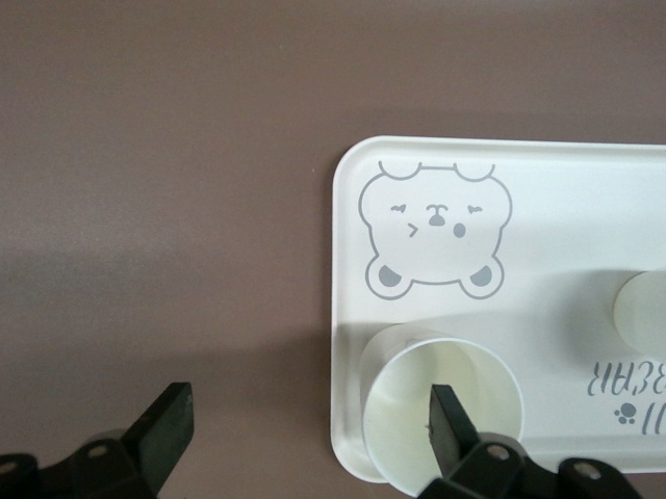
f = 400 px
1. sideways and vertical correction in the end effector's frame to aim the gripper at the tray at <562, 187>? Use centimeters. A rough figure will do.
16 to the right; 10 up
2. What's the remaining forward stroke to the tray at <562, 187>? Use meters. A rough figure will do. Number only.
0.12
